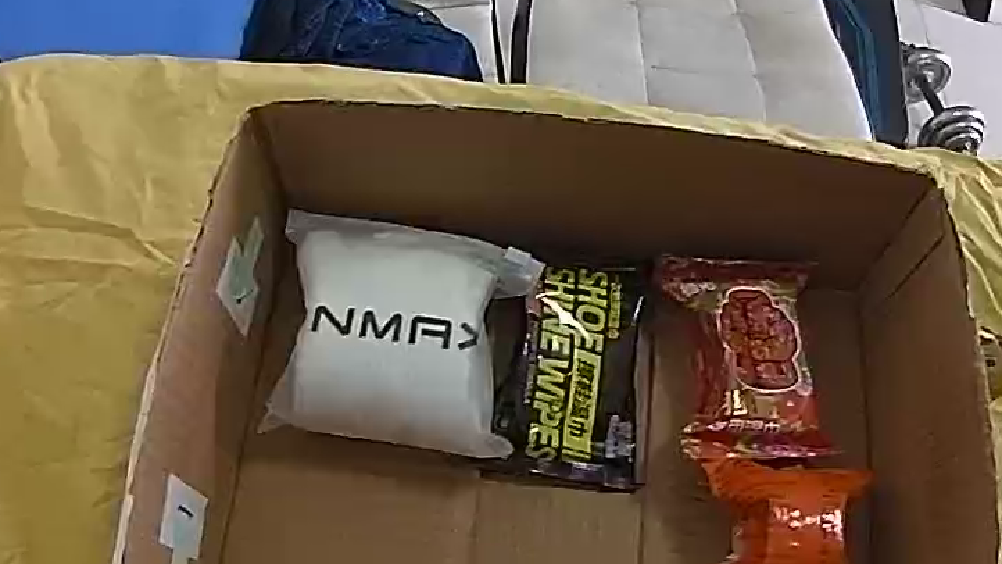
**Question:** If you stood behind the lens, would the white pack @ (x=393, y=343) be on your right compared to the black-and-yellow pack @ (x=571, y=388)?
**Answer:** no

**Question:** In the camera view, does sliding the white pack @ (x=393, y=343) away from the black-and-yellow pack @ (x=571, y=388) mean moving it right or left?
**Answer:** left

